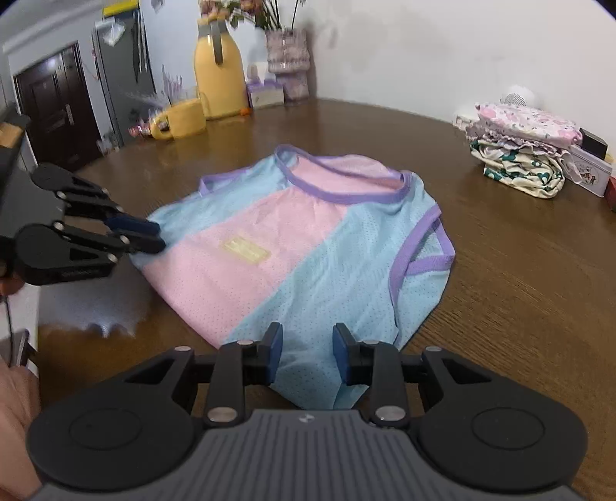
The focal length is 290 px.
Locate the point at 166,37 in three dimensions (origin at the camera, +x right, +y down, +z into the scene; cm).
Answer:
(-110.9, -176.1, 153.1)

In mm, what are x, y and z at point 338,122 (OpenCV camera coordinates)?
(61, -281, 532)

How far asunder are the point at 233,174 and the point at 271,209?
109mm

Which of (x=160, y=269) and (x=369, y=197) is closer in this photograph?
(x=160, y=269)

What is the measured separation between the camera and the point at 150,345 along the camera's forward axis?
176 mm

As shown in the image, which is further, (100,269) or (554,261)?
(554,261)

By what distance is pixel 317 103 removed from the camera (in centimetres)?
70.3

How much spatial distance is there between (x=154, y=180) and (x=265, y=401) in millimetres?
411

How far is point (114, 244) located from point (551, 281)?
0.366 m

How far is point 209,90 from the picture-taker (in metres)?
0.642

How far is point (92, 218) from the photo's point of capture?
0.668 ft

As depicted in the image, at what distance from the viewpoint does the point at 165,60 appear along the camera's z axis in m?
1.736

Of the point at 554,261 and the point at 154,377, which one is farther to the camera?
the point at 554,261

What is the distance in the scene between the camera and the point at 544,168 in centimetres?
26.5

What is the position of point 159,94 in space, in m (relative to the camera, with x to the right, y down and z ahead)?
(-1.404, -1.582, 2.123)

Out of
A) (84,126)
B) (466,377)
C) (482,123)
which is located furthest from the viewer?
(84,126)

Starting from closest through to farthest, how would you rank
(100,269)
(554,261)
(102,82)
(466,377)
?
(466,377)
(100,269)
(554,261)
(102,82)

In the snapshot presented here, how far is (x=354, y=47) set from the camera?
2.003 ft

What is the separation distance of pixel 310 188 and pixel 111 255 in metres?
0.199

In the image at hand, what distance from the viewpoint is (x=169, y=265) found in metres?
0.231

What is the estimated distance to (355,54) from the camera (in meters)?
0.623

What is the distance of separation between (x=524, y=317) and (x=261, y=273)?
0.663ft

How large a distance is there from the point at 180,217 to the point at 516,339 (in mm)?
329
